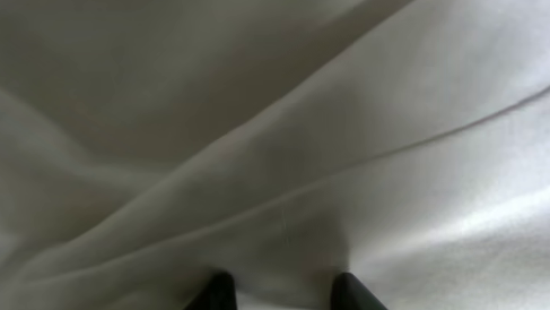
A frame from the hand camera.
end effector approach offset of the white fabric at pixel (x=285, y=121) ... 0.8 centimetres
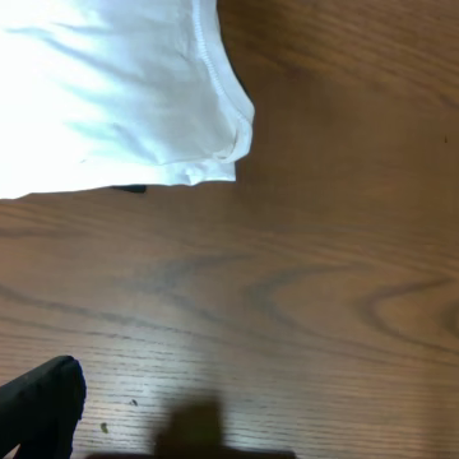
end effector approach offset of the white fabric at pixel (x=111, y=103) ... 23.4 centimetres
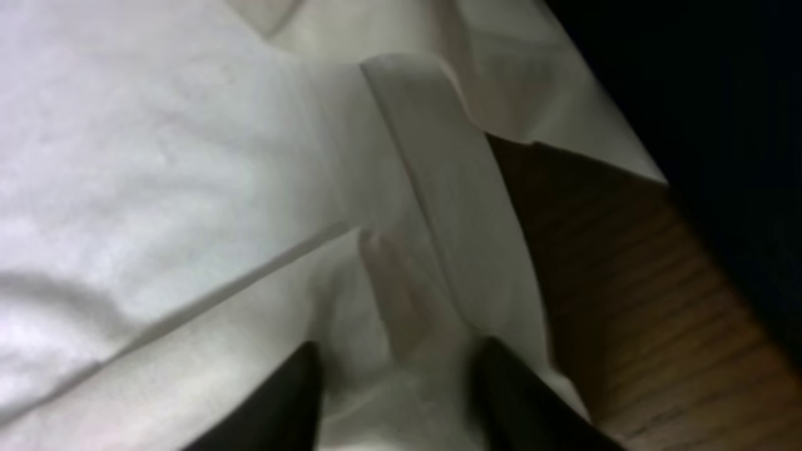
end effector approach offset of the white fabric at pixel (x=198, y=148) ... 4.2 centimetres
